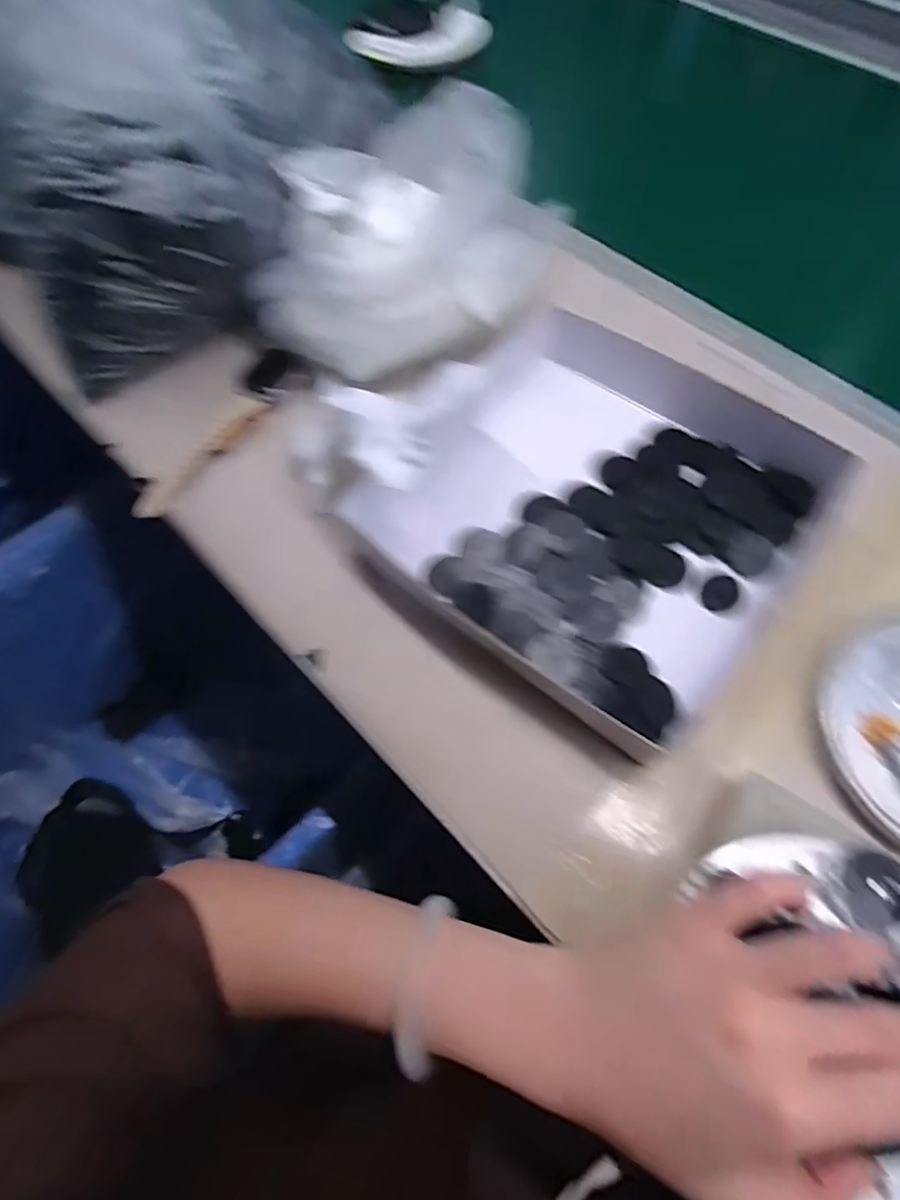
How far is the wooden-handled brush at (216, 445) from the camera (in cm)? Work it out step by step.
Edges: (290, 354), (147, 519)
Real span parallel to the image plane ≈ 14.3 cm
Span in pixels = √((290 − 147)² + (519 − 354)²) = 218 px
Focal length ≈ 580 px
Distance from the camera = focal length × real span ÷ span in pixels = 580 × 14.3 ÷ 218 = 38.0 cm
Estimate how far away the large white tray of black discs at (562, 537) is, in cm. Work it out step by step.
Edges: (448, 375), (768, 611)
Real span parallel to the image plane ≈ 23.3 cm
Span in pixels = √((768 − 448)² + (611 − 375)²) = 398 px
Distance from the camera = focal length × real span ÷ span in pixels = 580 × 23.3 ÷ 398 = 34.0 cm
